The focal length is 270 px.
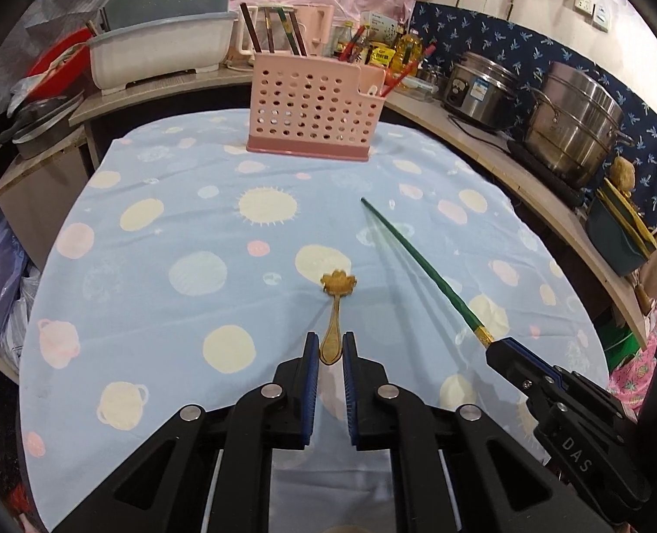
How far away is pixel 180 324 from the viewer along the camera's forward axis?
0.165m

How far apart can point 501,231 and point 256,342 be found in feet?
1.185

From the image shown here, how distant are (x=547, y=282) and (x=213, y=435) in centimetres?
41.3

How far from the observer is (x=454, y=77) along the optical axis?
26.60 inches

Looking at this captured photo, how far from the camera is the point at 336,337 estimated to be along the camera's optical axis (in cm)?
18.4

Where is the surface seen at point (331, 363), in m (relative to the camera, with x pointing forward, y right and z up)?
(0.169, 0.002, -0.064)

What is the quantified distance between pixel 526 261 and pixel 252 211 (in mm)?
364

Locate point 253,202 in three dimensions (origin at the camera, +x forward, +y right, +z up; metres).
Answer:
(0.267, -0.078, 0.067)

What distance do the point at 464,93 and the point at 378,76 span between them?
0.588 meters

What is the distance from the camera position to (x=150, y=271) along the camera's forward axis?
7.33 inches

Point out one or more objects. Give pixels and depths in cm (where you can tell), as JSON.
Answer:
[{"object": "gold spoon", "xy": [336, 307], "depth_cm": 20.1}, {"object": "white tub", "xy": [160, 54]}, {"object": "blue spotted cloth", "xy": [156, 231], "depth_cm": 21.4}, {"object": "pink perforated utensil holder", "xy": [312, 114], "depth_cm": 31.7}, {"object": "curved counter", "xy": [502, 158], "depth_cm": 54.6}]

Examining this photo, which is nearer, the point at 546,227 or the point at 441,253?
the point at 441,253

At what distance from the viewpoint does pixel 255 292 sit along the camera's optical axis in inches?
7.73

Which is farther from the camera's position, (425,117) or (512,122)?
(512,122)

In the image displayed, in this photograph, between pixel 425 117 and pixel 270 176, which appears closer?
pixel 270 176

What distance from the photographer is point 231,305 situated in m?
0.184

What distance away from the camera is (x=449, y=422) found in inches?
2.59

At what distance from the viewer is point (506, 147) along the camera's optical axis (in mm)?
672
